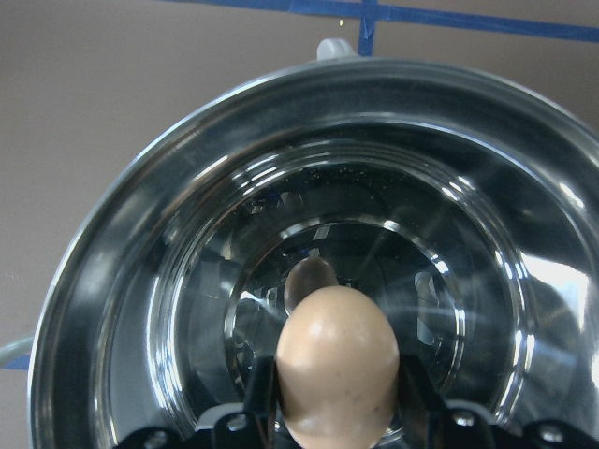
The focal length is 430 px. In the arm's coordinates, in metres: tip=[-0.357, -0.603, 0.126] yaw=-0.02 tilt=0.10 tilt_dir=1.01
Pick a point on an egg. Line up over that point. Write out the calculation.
Egg: pixel (338, 351)
Where the gripper would land: (335, 381)
Error right in the picture ≈ 0.001 m
Error up in the picture ≈ 0.013 m
Picture right, in the arm's axes = (cos(yaw), sin(yaw)) = (cos(-0.02), sin(-0.02)) = (1.000, -0.020)
Picture up, in the arm's axes = (-sin(yaw), cos(yaw)) = (0.020, 1.000)
Move = error right × picture right + error up × picture up = 0.001 × (1.000, -0.020) + 0.013 × (0.020, 1.000) = (0.001, 0.013) m
Target = tip + move = (-0.357, -0.603) + (0.001, 0.013) = (-0.356, -0.590) m
Distance to move = √(0.001² + 0.013²) = 0.013 m
Lined up before the move (within 0.02 m)? 0.013 < 0.02, so yes
